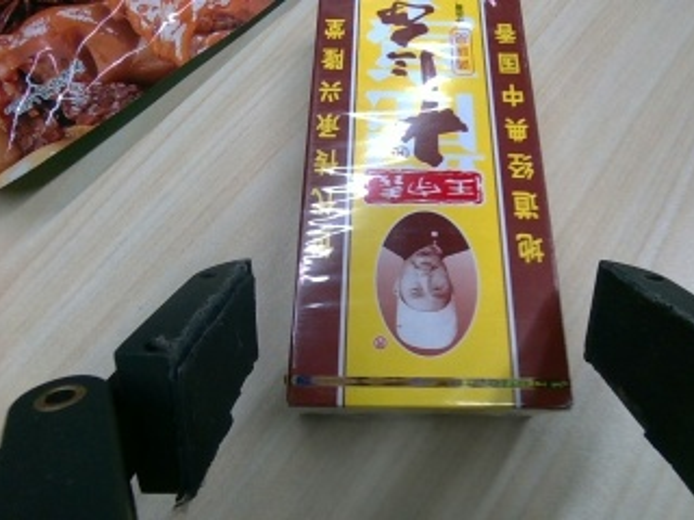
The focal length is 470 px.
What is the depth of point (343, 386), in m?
0.101
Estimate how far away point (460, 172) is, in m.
0.120
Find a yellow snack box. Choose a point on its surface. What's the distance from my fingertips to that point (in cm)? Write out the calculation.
Where the fingertips would meet: pixel (421, 291), depth ≈ 11.4 cm
Yellow snack box: pixel (426, 206), depth ≈ 11.6 cm
Ahead = object depth - fingertip depth = 11.6 - 11.4 = 0.2 cm
Right of the fingertips ≈ 0.1 cm
Down from the fingertips ≈ -2.1 cm
Distance = √(ahead² + right² + down²) = √(0.2² + 0.1² + (-2.1)²) = 2.1 cm
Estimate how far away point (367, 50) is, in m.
0.137
